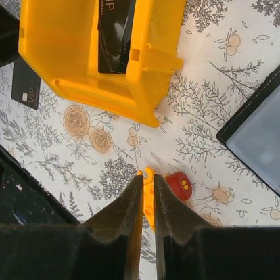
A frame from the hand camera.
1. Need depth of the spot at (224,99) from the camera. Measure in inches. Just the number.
8.9
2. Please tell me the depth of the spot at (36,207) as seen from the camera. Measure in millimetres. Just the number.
386
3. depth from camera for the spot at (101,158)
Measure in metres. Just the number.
0.307
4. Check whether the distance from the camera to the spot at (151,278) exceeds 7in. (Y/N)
Y.
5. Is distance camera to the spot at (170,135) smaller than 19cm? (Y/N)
N.
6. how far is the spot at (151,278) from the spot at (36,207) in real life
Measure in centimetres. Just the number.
19.5
